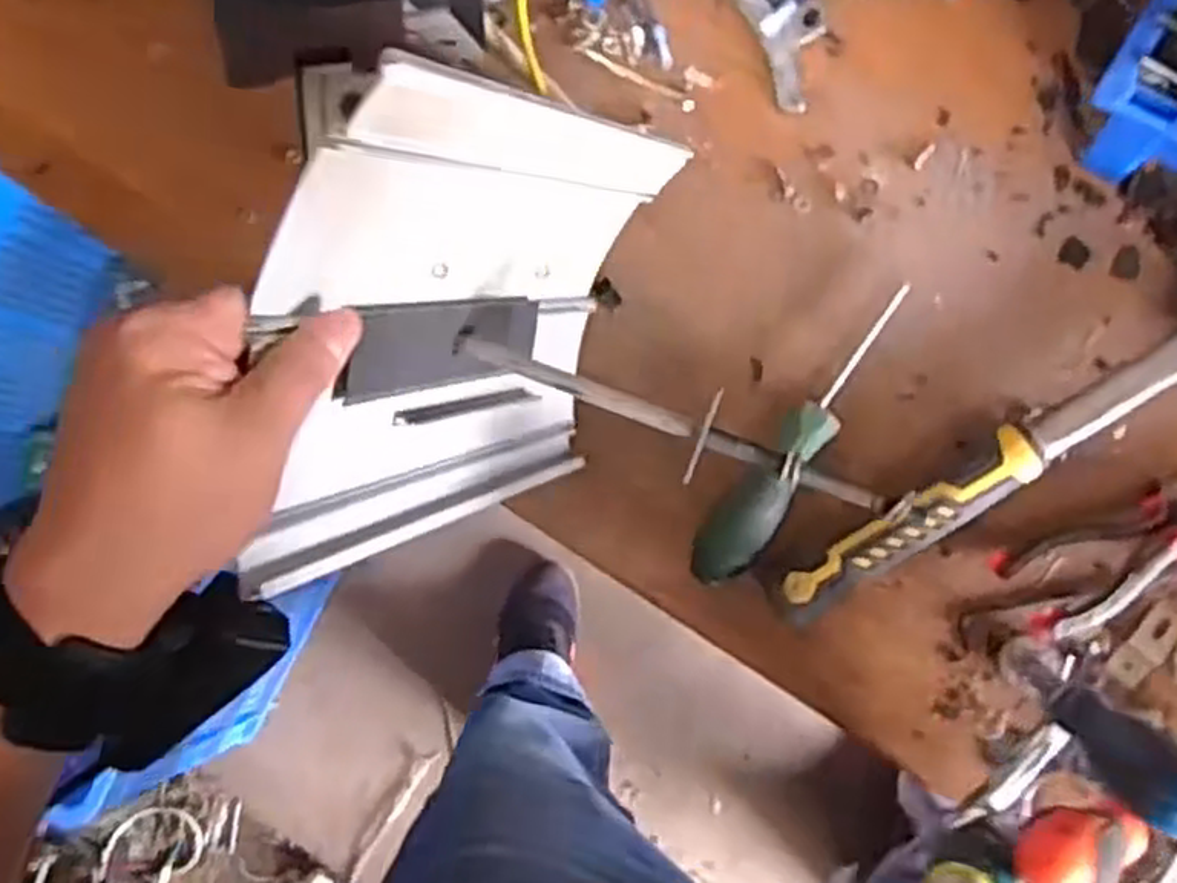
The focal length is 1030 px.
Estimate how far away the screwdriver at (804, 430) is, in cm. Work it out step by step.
Edges: (910, 288), (691, 563)
Real size parallel to the image plane ~ 19.0 cm
Apparent size = sqrt((910 - 691)**2 + (563 - 288)**2) = 352 px
Distance = focal length * real size / apparent size = 1030 * 19.0 / 352 = 55.6 cm
